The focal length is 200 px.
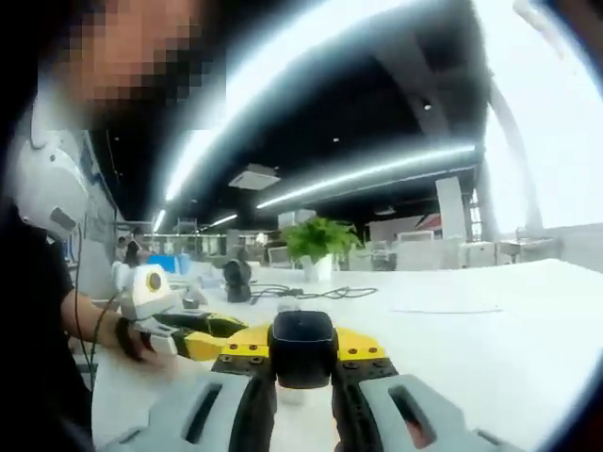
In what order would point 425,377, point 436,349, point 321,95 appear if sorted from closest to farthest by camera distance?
point 425,377, point 436,349, point 321,95

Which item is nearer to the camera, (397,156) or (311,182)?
(397,156)

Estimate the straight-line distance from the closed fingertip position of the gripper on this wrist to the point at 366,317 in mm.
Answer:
329

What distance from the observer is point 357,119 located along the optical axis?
8.389 ft

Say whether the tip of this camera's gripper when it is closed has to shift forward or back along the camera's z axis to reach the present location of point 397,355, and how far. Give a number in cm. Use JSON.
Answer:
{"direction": "forward", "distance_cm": 9.8}

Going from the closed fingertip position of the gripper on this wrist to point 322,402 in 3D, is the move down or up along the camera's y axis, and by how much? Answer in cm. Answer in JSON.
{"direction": "down", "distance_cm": 11.9}

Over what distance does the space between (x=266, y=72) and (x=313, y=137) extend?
1.524 meters

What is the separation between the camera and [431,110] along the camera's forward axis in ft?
6.954

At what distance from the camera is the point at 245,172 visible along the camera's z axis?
379.7 cm

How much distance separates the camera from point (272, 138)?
299.0 centimetres

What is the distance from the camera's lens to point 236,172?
3941 millimetres

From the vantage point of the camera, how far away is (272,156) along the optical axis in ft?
11.580

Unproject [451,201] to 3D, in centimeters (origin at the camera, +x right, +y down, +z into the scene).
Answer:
(351.1, -76.7, 404.7)

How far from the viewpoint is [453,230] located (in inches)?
157.25

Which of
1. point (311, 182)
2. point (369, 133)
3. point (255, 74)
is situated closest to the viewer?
point (255, 74)

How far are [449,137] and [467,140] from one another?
1.523 ft

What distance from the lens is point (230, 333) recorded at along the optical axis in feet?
0.646

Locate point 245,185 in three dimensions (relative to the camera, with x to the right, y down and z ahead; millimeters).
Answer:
(-1530, -1076, 4436)

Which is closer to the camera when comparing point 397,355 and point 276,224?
point 397,355

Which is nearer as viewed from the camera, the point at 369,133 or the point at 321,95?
the point at 321,95

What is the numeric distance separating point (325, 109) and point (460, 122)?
2249 mm

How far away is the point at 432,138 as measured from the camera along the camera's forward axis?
2.802 metres

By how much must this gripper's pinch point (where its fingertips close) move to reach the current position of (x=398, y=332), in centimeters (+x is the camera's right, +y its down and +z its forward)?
(14.5, 12.5, 17.3)

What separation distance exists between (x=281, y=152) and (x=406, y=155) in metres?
2.431

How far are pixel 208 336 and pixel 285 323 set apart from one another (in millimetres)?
116

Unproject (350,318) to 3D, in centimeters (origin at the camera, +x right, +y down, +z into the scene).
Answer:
(9.0, 19.4, 41.1)

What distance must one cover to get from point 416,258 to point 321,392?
4.263 feet
